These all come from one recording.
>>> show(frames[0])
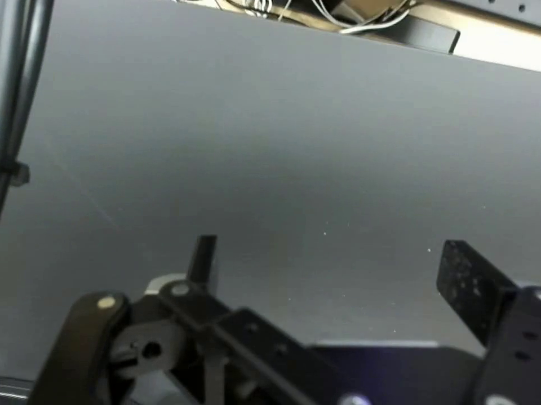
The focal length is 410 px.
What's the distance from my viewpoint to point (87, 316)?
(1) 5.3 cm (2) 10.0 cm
2
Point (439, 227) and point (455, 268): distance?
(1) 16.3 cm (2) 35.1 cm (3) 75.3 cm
2
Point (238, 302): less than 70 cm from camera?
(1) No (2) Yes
2
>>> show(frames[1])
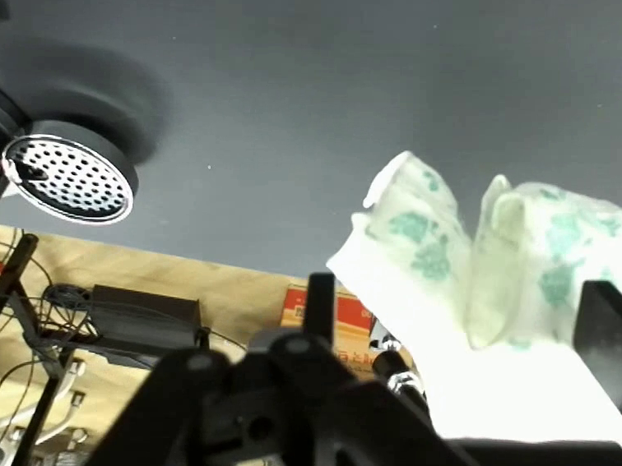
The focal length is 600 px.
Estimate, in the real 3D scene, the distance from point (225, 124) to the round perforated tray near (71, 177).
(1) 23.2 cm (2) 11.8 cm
2
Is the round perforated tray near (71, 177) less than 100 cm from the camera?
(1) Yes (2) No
1
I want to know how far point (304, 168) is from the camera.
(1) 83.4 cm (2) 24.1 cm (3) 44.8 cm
3
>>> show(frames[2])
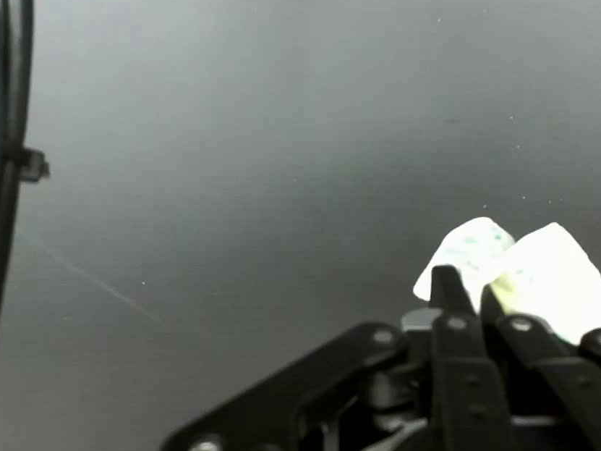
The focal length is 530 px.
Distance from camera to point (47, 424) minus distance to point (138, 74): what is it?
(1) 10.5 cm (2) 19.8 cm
1
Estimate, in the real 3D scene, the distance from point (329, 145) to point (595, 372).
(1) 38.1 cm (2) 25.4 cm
2
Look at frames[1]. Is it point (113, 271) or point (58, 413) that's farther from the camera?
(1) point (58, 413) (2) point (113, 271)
1
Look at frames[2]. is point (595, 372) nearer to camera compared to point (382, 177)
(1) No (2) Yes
2
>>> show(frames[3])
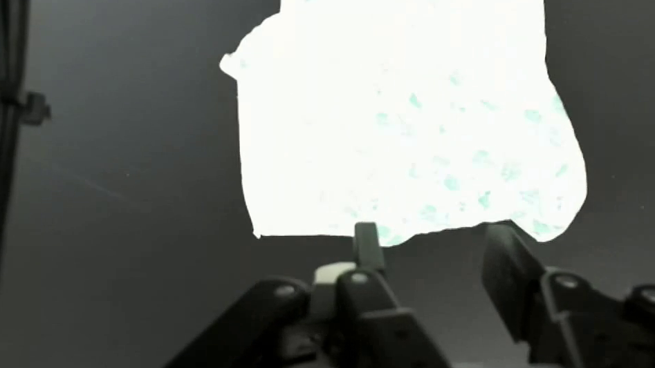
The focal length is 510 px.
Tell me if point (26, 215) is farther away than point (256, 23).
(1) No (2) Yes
2
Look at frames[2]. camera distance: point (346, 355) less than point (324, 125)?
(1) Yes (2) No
1
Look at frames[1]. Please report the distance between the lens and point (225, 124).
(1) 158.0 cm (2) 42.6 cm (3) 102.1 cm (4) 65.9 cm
2
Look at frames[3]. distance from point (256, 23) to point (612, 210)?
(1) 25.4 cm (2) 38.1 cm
1
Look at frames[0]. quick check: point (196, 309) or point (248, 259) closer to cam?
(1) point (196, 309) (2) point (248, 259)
1
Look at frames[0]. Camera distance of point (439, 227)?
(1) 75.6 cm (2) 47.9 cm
2
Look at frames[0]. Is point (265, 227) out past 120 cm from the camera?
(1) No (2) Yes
1
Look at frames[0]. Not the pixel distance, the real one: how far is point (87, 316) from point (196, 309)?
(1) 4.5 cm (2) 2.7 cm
2
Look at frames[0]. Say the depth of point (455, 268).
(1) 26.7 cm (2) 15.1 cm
2
